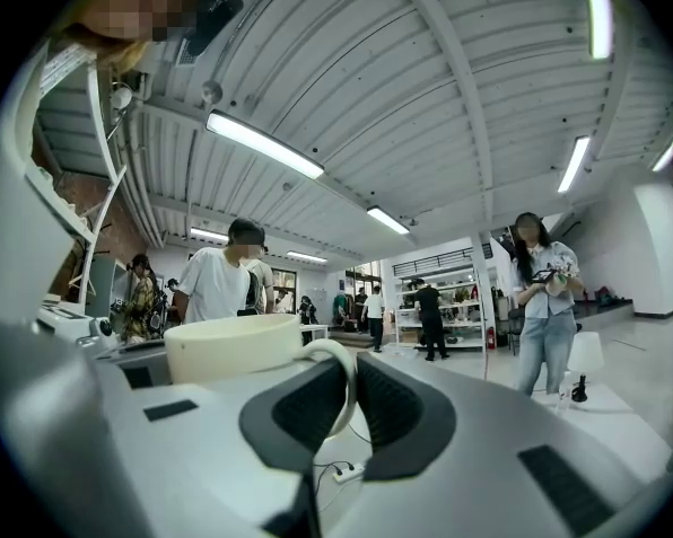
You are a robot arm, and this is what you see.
checking depth order, the spot at pixel <430, 148> or the spot at pixel <451, 315> nearer the camera? spot at pixel <430, 148>
how far away is the spot at pixel <382, 157> from the spot at pixel <193, 219>
(in m) A rough figure will do. Number only. 3.8
For this photo, is the spot at pixel <332, 212> or the spot at pixel <373, 172> closer to the camera? spot at pixel <373, 172>
